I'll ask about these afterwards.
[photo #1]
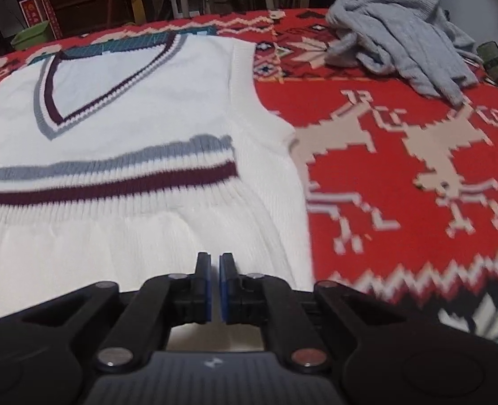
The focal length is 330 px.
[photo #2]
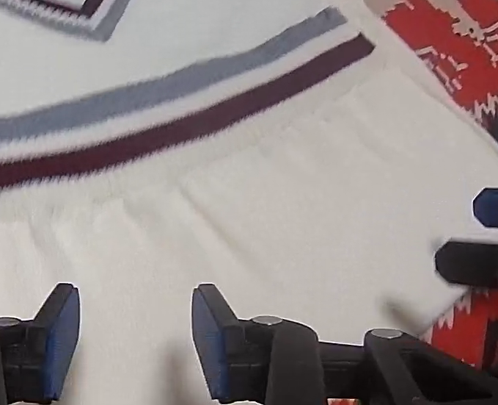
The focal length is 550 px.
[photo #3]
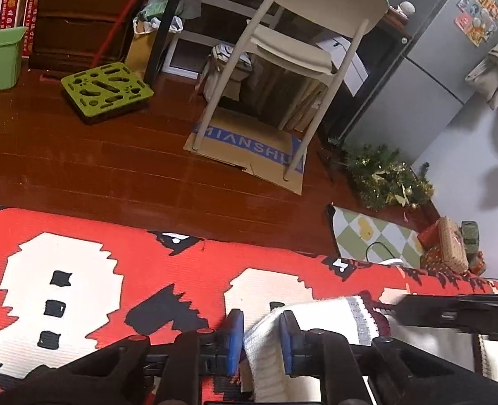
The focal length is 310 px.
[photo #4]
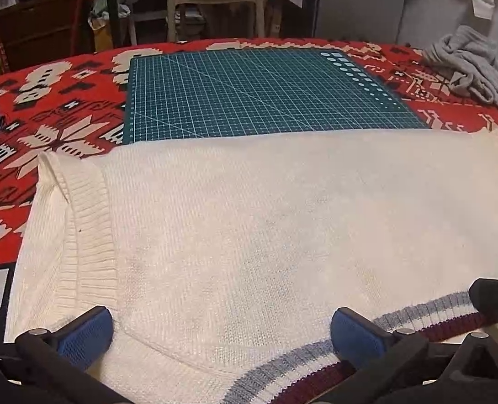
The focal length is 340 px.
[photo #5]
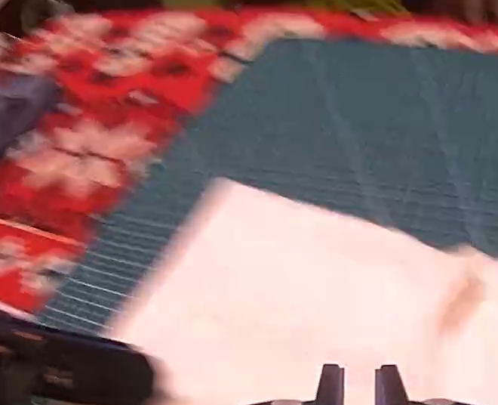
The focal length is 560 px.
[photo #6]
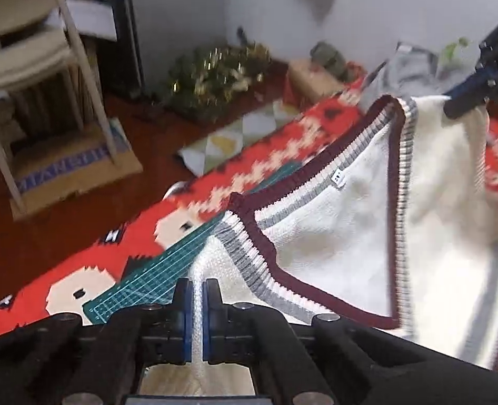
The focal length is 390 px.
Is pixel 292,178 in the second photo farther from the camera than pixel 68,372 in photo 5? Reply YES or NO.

YES

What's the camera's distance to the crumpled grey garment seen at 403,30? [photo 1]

29.2 centimeters

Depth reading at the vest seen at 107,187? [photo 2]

24.2 centimeters

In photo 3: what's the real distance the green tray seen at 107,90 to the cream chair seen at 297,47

71.5 centimeters

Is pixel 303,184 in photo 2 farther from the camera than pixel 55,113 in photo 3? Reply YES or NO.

NO

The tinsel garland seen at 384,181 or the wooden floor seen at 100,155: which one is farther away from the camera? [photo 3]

The tinsel garland

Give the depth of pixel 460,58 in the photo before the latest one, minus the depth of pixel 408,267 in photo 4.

22.8 centimeters

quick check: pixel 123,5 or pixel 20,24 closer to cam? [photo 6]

Pixel 20,24

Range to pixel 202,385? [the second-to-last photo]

19.7 centimeters

